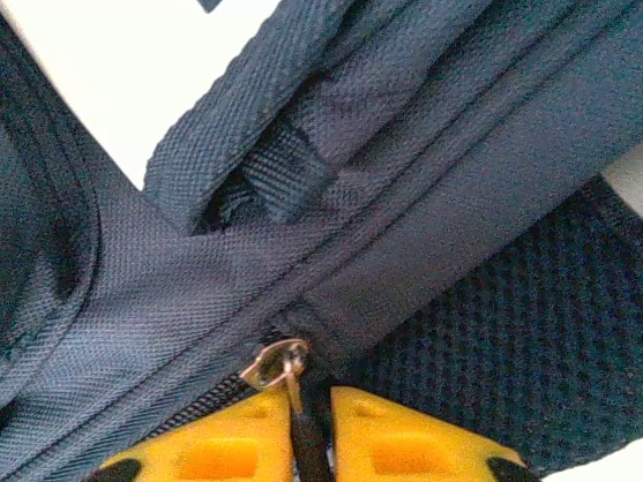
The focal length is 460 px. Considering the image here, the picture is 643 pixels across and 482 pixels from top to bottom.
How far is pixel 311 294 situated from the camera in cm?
9.1

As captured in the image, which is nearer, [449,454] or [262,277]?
[449,454]

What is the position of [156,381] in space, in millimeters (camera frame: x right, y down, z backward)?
(-37, 32, -101)

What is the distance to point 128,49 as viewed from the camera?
7.9cm

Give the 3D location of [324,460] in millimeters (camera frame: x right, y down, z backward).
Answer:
(1, 38, -79)

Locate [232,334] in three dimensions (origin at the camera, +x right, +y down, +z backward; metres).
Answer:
(-0.019, 0.020, -0.095)

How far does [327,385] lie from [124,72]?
7.2 centimetres

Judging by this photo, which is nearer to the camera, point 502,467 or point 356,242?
point 502,467

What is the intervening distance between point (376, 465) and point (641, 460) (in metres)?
0.103

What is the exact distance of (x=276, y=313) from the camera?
93 mm

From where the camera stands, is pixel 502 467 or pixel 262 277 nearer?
pixel 502 467

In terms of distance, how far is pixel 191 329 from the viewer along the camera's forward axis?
96 millimetres

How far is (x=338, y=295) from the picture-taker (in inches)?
3.61

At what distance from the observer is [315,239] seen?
0.281 ft

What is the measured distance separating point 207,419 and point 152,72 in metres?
0.061

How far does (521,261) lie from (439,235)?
2.3 cm

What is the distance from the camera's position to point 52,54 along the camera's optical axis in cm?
8.5

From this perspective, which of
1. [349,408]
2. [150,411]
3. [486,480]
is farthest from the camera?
[150,411]

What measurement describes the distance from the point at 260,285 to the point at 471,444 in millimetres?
47

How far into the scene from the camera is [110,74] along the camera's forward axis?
0.081 meters

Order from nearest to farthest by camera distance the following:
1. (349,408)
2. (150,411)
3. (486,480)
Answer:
(486,480) → (349,408) → (150,411)

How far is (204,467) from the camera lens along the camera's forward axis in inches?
2.77
